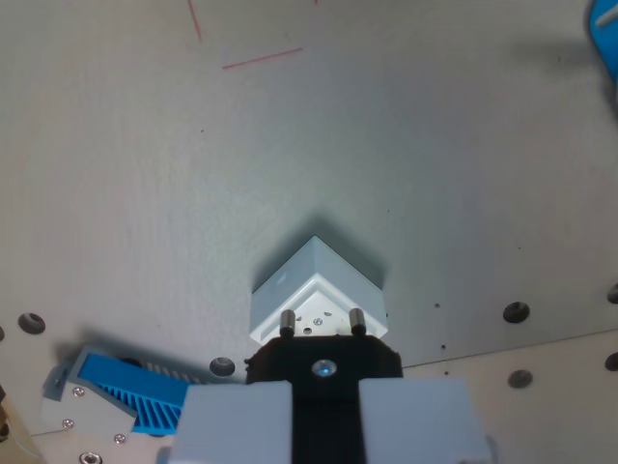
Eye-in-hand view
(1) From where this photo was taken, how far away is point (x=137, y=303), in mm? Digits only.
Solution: 399
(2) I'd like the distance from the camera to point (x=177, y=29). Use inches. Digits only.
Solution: 12.5
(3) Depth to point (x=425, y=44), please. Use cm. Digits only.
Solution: 32.2
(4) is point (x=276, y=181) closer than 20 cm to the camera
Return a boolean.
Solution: false
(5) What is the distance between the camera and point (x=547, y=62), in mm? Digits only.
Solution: 327
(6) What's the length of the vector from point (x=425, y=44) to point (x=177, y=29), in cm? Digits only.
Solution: 13.1
